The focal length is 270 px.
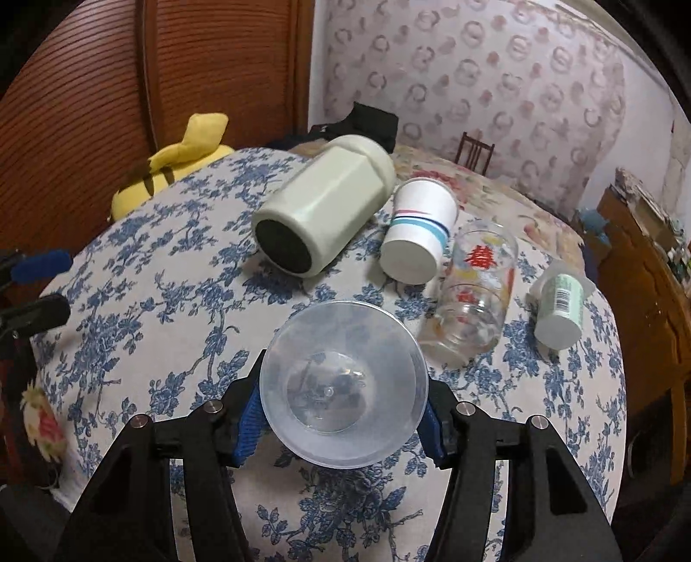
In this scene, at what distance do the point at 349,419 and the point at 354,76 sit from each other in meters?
2.23

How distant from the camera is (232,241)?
250 millimetres

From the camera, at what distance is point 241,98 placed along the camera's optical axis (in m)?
0.80

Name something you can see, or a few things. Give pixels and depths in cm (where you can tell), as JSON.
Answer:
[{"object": "pale green mug", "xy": [321, 209], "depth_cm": 18.6}, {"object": "printed glass", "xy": [475, 294]}, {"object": "clear plastic cup", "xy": [343, 382]}, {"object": "striped paper cup", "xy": [416, 231], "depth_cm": 19.8}, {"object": "small green-labelled cup", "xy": [559, 309], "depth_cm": 16.9}]

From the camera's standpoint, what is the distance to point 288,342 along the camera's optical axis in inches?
3.55

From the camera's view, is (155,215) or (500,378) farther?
(155,215)

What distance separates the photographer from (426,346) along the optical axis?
18.8cm

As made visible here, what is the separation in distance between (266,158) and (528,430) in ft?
1.49

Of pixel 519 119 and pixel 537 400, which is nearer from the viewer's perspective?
pixel 537 400

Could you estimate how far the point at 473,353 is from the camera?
0.18m

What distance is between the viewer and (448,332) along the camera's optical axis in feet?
0.60

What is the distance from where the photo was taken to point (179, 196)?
0.31 meters

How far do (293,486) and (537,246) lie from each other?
3.358ft

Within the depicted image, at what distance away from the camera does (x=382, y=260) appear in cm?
22.2

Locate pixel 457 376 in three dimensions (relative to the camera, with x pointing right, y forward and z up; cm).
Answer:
(8.8, 17.5, -6.6)

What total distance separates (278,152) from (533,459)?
48.1cm

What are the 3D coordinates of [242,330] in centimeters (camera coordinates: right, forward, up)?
(-7.2, 18.8, -3.2)

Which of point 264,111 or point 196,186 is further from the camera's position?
point 264,111
